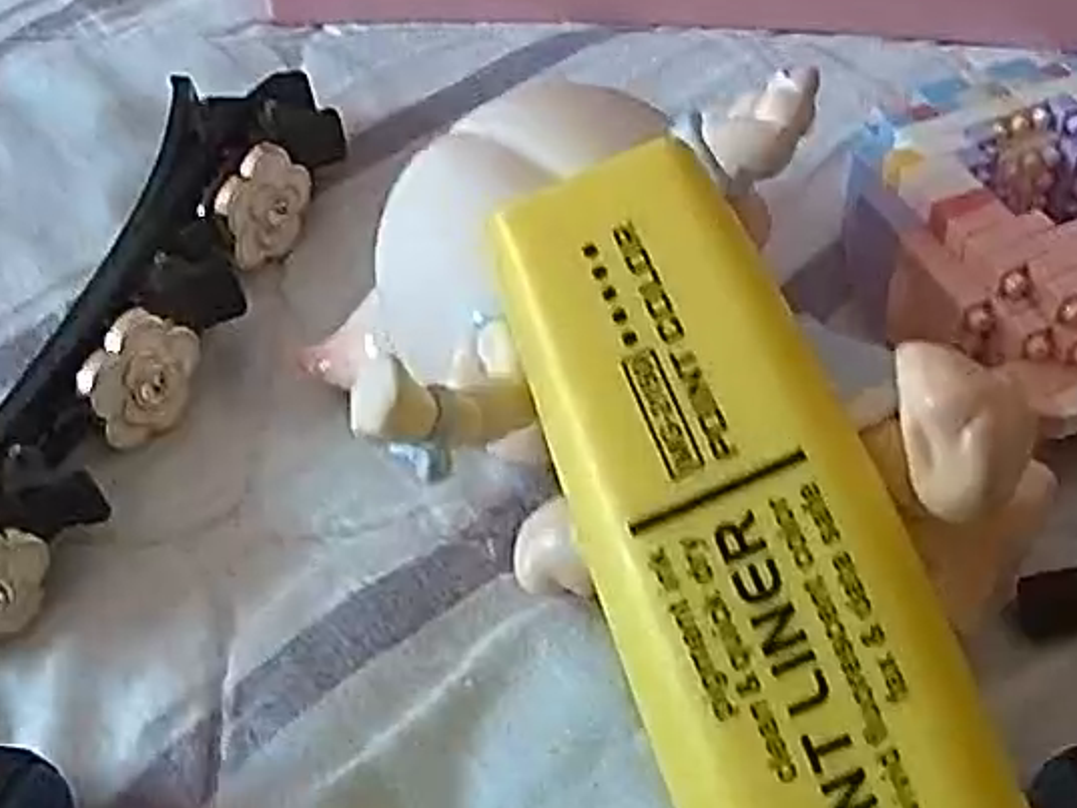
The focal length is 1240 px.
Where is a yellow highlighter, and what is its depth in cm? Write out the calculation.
Position in the image: (827, 752)
Opposite edges: (669, 789), (966, 669)
Size in pixels = √((966 - 669)² + (789 - 669)²) = 320 px
Physical size ≈ 2.4 cm
Distance from the camera = focal length × physical size / size in pixels = 1240 × 2.4 / 320 = 9.3 cm
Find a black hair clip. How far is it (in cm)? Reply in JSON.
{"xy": [225, 199], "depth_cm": 14.6}
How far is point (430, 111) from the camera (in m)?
0.17
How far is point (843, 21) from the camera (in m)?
0.19
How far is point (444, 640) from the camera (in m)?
0.12
